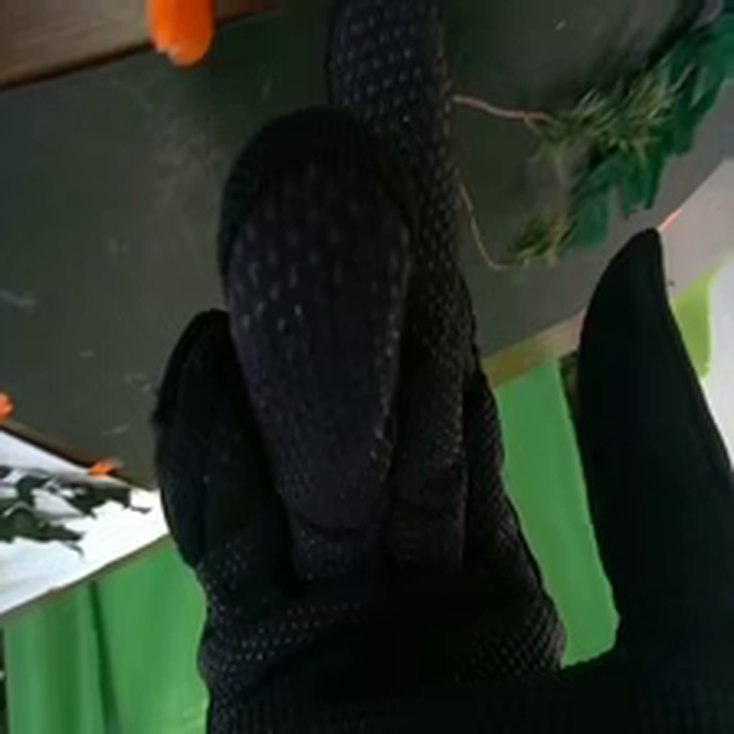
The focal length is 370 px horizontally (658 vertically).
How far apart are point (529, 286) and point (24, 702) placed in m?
1.555

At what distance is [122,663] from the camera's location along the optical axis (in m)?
1.185

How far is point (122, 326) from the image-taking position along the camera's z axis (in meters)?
0.156

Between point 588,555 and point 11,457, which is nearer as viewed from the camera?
point 11,457

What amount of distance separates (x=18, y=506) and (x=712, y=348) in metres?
3.189

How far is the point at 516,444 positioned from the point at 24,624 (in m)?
1.632

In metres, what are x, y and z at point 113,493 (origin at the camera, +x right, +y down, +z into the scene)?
(-0.183, 0.051, 0.260)

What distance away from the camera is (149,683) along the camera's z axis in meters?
1.182

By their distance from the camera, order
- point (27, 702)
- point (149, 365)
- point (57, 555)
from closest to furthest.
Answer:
point (149, 365)
point (57, 555)
point (27, 702)

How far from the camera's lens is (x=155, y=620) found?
1.216 m

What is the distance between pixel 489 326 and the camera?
33.5 centimetres

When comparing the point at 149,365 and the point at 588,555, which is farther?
the point at 588,555

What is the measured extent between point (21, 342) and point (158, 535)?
1.004 feet

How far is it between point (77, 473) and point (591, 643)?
54.50 inches

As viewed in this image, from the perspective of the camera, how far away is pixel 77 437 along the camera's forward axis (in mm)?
197

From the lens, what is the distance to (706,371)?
2.361m

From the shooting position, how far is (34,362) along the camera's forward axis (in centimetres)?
15.0

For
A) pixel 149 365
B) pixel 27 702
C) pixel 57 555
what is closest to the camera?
pixel 149 365

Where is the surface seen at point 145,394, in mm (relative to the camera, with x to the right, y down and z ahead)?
(-120, 9, 196)

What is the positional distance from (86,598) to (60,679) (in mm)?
141

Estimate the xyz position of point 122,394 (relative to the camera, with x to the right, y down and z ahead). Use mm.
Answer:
(-127, 9, 188)

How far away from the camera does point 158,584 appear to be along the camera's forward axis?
4.054 feet

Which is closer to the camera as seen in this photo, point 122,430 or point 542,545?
point 122,430
